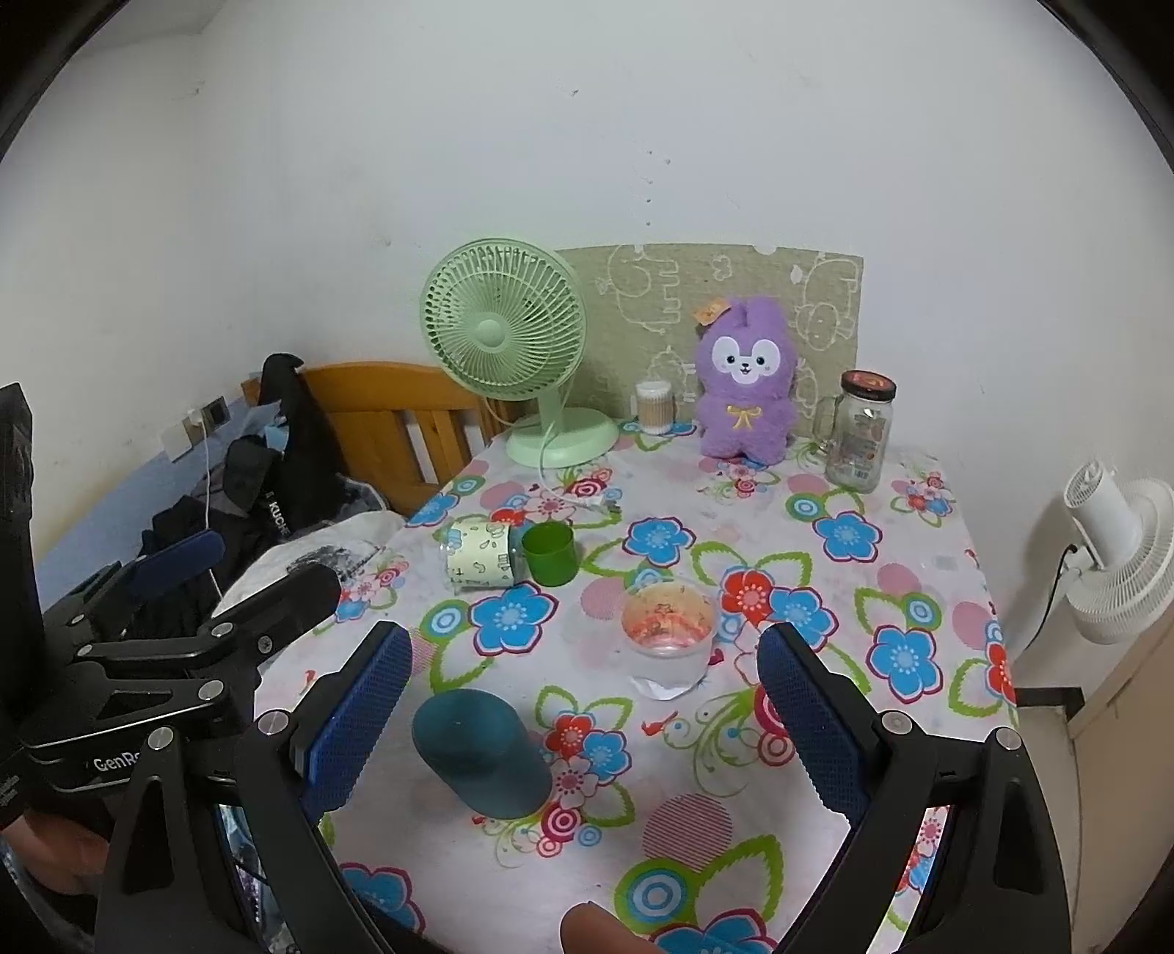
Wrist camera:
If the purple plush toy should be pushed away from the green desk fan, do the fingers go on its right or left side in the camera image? left
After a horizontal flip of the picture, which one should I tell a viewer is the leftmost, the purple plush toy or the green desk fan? the purple plush toy
